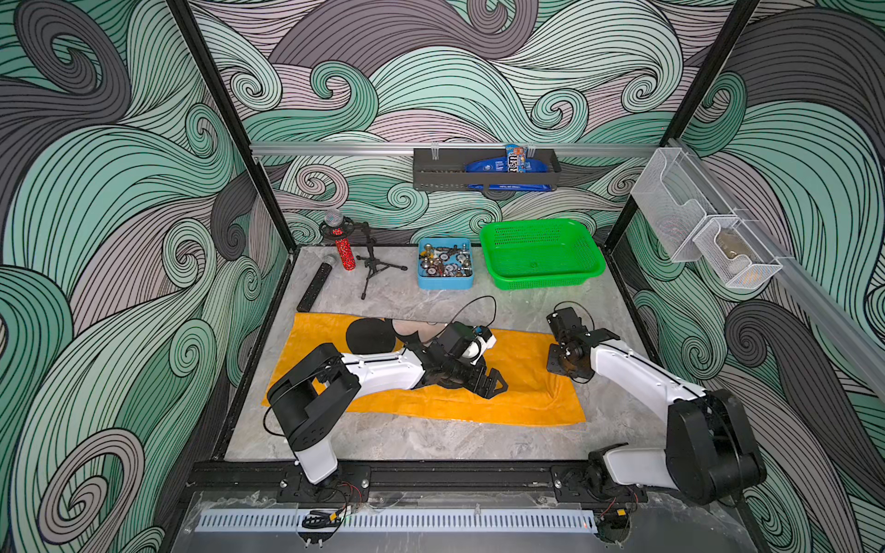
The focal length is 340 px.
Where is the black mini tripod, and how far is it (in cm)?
(373, 265), 109.3 cm
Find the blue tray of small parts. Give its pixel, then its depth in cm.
(446, 263), 117.6 cm
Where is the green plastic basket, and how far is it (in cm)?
(560, 254), 120.5 cm
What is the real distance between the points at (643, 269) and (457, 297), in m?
0.610
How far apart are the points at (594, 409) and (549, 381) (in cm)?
12.6
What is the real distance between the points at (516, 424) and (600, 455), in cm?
23.0
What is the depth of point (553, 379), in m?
0.880
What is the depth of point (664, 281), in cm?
99.4
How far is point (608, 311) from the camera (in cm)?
106.0
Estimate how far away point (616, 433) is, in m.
0.823
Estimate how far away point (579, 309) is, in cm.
106.5
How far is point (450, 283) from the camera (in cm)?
112.5
